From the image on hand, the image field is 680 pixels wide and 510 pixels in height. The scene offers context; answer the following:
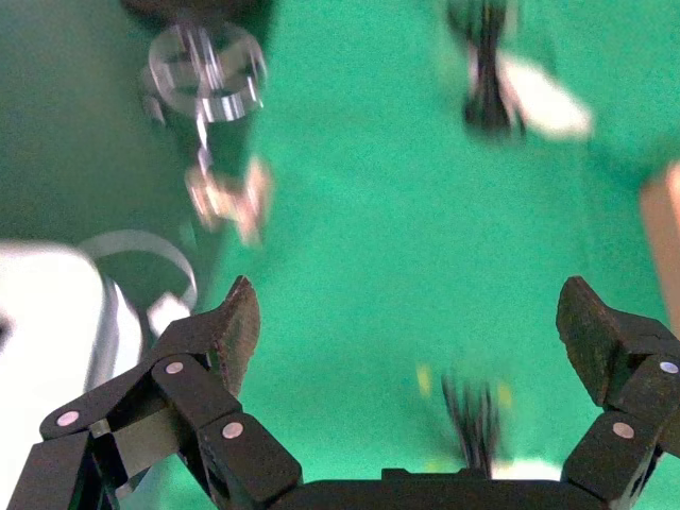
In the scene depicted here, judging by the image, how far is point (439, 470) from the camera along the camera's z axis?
321 mm

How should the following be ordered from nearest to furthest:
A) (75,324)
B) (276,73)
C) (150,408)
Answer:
(150,408) < (75,324) < (276,73)

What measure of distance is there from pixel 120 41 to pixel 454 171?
344 mm

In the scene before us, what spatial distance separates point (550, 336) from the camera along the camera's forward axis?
0.37m

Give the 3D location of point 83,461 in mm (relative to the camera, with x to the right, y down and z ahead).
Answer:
(-42, 34, 79)

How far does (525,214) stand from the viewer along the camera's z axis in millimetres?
415

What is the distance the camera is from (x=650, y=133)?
474 mm

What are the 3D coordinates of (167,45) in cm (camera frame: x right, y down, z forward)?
(-16.3, -19.9, 45.4)

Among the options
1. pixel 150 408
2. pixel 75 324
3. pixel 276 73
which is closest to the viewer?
pixel 150 408

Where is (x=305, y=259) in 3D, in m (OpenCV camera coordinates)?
(-0.027, 0.004, 0.378)

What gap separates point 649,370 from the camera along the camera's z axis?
3.56 inches

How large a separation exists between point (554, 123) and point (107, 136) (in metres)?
0.43

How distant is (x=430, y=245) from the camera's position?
1.289 feet

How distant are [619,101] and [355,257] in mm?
357

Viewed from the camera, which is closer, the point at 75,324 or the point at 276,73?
the point at 75,324

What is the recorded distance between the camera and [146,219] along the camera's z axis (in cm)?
39.0

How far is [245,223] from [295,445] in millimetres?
177

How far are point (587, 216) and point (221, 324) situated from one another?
404mm

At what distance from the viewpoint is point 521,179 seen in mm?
430

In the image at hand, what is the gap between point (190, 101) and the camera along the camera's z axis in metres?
0.43

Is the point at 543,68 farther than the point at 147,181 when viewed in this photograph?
Yes

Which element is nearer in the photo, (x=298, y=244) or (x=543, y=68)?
(x=298, y=244)

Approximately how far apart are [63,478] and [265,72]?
1.405 feet
